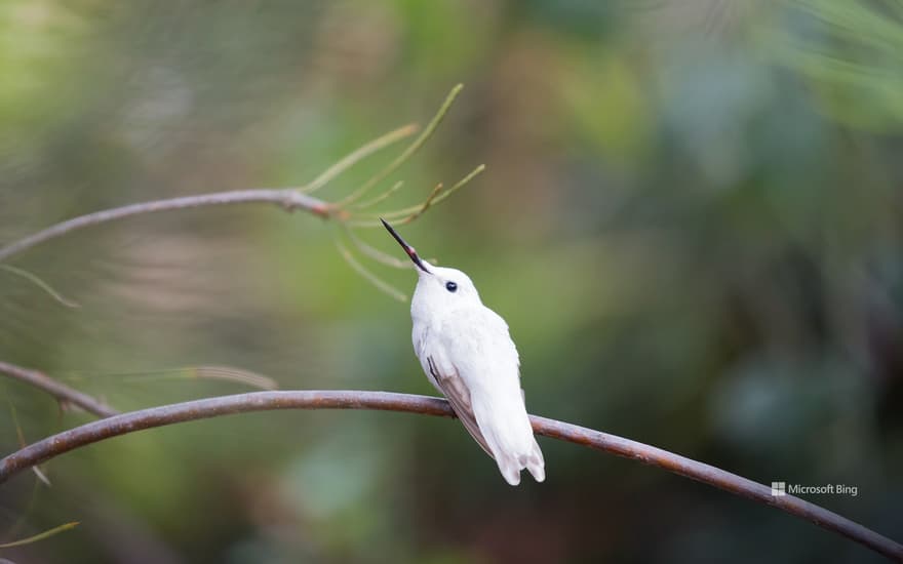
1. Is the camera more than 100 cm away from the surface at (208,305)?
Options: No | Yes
No
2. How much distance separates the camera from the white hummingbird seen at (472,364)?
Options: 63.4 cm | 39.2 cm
39.2 cm
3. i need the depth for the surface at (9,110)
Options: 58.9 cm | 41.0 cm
41.0 cm
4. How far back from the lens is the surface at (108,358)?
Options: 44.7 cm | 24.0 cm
44.7 cm
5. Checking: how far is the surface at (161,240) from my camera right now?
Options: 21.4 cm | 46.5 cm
46.5 cm
